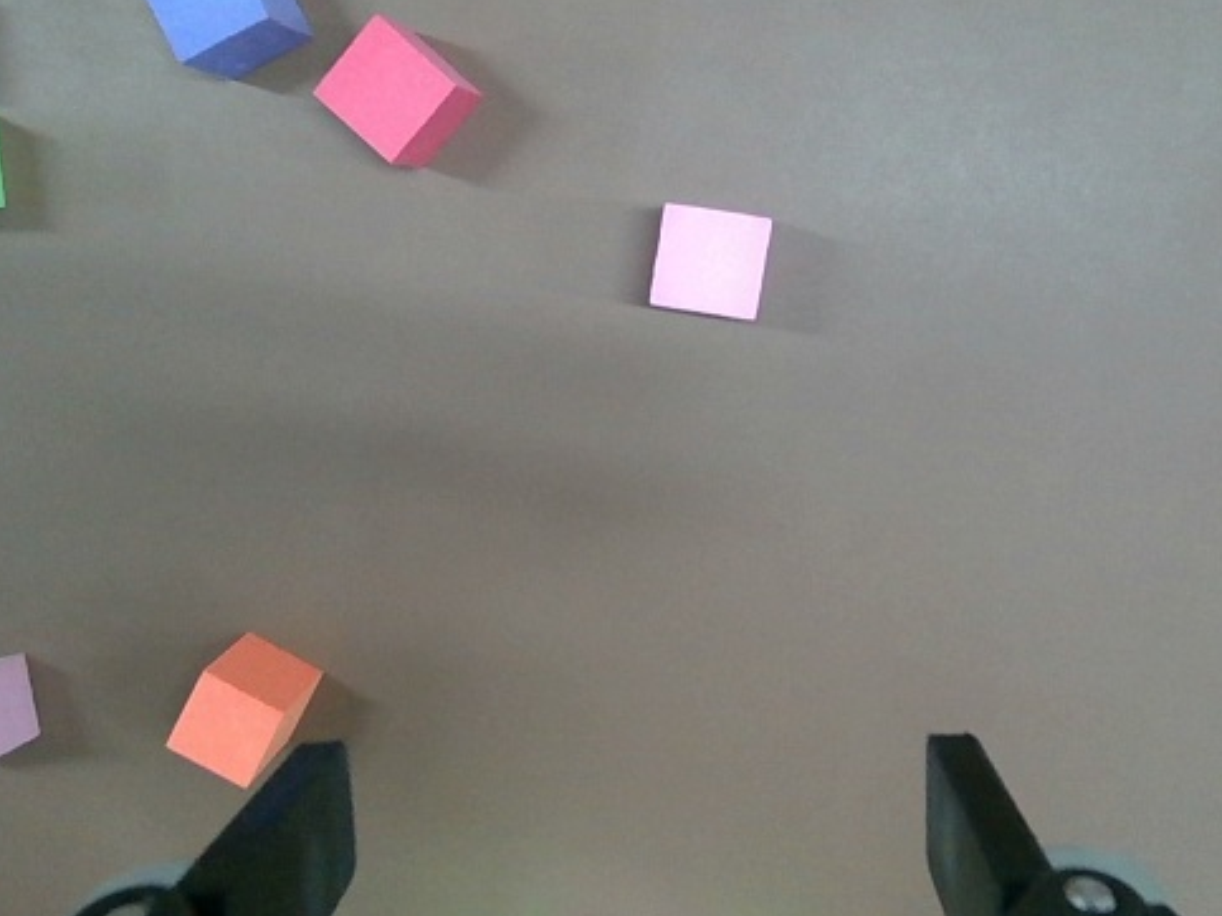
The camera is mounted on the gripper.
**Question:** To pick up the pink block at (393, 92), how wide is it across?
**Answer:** Something like 7.1 cm.

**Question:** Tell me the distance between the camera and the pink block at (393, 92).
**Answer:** Close to 54.7 cm.

